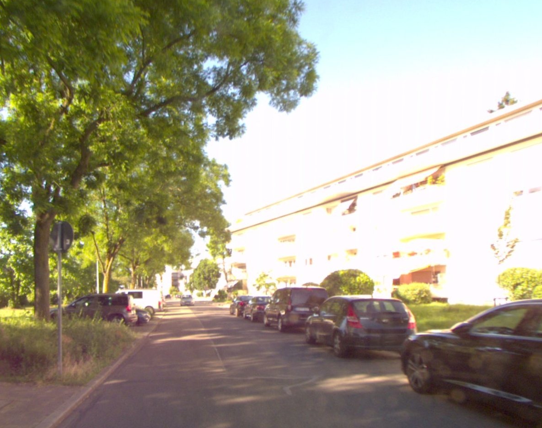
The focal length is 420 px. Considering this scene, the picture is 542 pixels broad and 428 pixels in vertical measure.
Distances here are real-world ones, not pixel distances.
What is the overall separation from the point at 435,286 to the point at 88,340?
35.5m

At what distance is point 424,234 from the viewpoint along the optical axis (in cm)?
3811

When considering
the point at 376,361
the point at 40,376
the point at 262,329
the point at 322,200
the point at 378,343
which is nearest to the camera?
the point at 40,376

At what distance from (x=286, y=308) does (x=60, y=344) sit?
30.4 ft

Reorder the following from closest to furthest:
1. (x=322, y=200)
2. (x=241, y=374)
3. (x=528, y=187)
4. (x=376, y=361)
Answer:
(x=241, y=374)
(x=376, y=361)
(x=528, y=187)
(x=322, y=200)

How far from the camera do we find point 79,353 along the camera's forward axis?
7.74 m

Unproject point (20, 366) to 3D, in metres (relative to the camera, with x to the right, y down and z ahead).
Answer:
(-4.83, 2.86, 6.94)

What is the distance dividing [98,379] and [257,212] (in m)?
60.4

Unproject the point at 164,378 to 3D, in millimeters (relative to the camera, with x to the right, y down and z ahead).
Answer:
(-2145, 3270, 7729)

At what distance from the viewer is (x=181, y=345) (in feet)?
41.3

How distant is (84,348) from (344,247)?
137 feet

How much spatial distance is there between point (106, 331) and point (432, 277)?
3403cm

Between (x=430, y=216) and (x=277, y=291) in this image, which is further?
(x=277, y=291)

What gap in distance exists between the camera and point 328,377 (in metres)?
8.26

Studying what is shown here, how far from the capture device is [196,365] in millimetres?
9175

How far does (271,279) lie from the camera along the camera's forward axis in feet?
174

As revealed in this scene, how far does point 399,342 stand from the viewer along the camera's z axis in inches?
370

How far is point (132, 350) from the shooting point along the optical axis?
11.0 m

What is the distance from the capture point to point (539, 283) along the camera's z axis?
29.9 meters

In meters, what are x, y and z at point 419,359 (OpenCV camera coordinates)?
(2.21, 2.25, 6.60)

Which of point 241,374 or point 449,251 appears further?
point 449,251

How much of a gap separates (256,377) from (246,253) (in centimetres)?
6119

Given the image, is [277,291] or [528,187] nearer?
[528,187]
